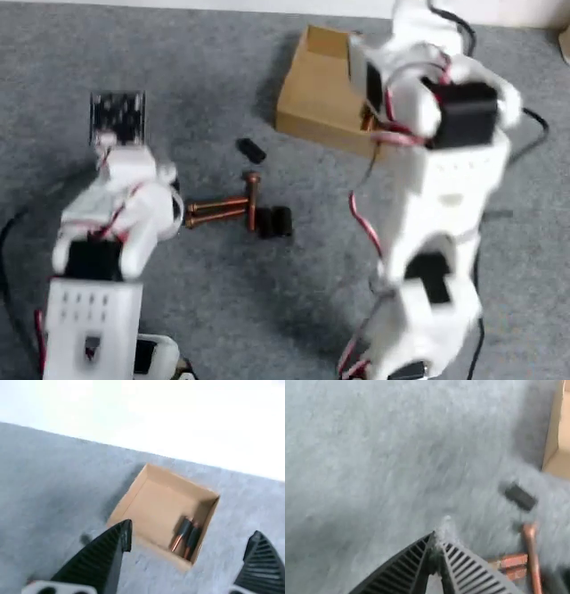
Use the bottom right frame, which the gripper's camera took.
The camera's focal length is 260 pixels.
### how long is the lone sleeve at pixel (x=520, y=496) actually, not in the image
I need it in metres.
0.033 metres.

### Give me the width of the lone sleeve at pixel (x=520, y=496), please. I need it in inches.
0.6 inches.

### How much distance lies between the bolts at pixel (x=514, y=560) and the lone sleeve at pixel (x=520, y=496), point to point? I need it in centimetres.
6.7 centimetres.

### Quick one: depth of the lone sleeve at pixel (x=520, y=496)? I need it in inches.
10.5 inches.

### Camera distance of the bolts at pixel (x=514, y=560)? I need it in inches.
9.5 inches.

